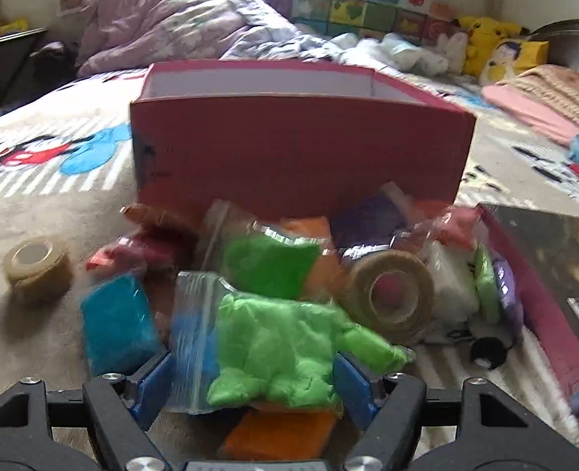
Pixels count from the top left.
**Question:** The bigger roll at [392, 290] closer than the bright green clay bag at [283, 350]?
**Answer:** no

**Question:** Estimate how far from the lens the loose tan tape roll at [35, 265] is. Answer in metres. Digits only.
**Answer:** 0.188

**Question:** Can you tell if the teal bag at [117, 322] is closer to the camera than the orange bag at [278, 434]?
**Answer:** no

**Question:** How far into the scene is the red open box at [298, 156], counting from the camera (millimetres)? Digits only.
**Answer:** 254

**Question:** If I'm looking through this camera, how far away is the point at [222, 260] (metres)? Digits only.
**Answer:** 0.203

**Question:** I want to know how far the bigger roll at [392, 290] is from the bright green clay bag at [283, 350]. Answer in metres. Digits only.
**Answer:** 0.078

